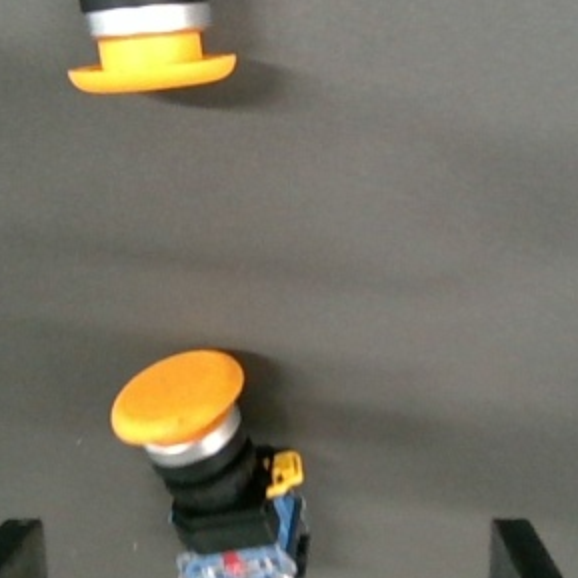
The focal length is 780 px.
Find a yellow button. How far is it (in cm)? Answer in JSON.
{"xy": [181, 397], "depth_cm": 21.9}
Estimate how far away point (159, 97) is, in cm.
20.7
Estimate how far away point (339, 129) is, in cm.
20.5
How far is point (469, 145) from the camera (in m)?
0.203
